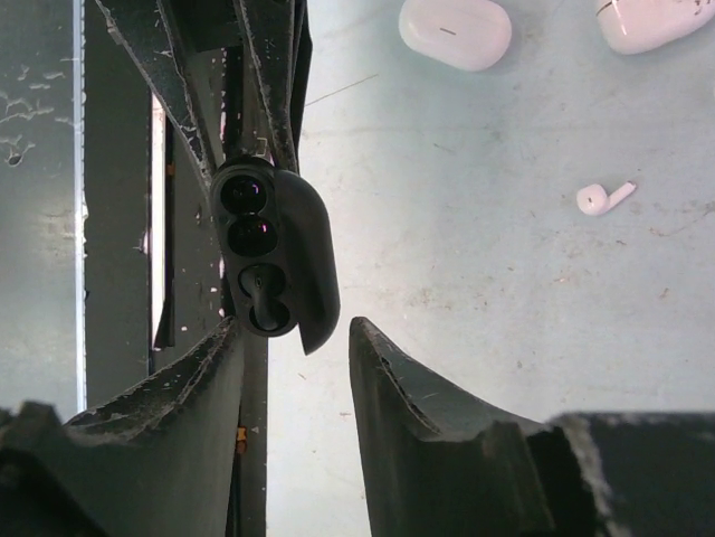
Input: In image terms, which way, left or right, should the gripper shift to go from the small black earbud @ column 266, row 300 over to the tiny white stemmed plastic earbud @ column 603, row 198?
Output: right
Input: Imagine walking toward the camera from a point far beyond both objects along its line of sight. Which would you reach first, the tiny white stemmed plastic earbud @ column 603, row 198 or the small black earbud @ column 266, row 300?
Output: the tiny white stemmed plastic earbud
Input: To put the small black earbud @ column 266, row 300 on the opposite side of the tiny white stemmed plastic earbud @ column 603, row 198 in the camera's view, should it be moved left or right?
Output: right
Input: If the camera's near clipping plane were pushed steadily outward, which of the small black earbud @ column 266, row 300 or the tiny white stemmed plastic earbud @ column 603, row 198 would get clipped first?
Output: the small black earbud
